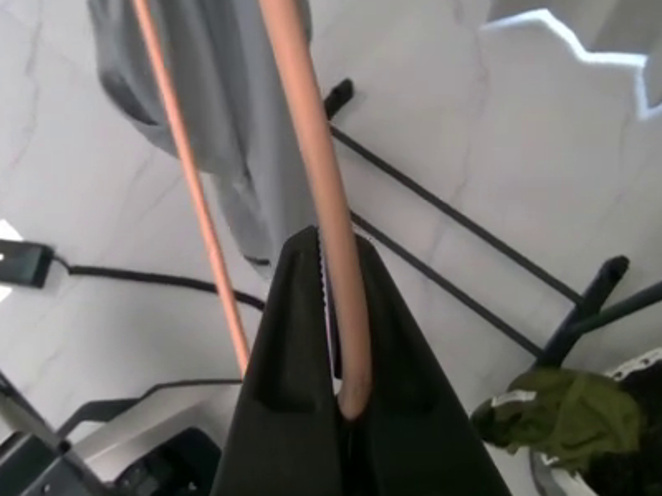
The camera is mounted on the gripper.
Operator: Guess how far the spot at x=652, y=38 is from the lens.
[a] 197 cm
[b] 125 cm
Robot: b
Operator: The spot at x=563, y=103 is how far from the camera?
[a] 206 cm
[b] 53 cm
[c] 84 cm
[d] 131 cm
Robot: d
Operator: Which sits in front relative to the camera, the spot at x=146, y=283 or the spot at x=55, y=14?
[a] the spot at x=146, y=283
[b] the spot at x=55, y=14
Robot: a
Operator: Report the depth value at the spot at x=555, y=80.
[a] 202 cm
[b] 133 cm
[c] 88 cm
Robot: b
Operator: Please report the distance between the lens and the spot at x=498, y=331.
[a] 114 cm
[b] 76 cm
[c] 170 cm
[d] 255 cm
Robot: a
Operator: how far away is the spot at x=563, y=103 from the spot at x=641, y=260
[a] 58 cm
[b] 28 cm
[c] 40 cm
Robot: c
